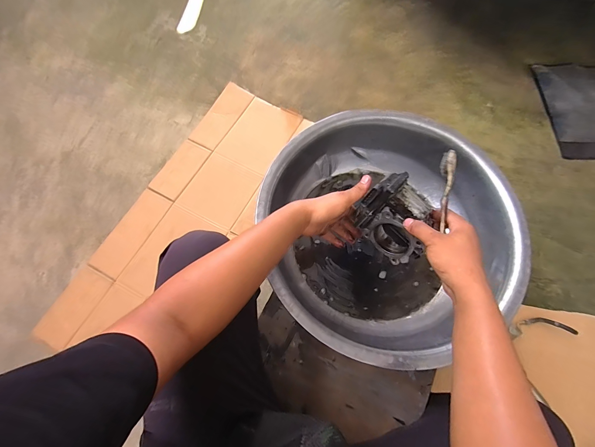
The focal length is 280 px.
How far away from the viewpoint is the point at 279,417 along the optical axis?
0.38 meters

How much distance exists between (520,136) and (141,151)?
5.302ft

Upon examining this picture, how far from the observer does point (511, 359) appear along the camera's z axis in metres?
0.30

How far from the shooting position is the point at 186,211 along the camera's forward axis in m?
1.07

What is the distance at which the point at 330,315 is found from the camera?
0.58 metres

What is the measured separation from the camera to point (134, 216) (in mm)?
1030

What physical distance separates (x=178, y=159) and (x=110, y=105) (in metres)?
0.41

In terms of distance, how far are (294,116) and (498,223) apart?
0.90 metres

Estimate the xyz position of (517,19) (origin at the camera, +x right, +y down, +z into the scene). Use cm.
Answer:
(112.5, -104.2, 141.3)

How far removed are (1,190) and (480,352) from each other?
5.026ft

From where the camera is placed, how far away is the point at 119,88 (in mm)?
1203

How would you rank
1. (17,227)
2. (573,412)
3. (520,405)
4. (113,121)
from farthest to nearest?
1. (113,121)
2. (17,227)
3. (573,412)
4. (520,405)

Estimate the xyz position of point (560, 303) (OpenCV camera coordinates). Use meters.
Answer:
(0.953, 0.288, 1.001)

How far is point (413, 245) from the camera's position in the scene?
1.483ft

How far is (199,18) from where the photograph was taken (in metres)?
1.36

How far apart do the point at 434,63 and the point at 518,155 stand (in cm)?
56.6

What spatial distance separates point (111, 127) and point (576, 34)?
7.468 ft

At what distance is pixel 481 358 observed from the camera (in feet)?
1.01

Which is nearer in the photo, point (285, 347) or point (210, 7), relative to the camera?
point (285, 347)

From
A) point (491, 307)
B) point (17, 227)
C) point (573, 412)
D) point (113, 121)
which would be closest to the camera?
point (491, 307)

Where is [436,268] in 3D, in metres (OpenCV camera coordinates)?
(0.189, 0.062, 0.377)

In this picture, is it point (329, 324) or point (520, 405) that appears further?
point (329, 324)
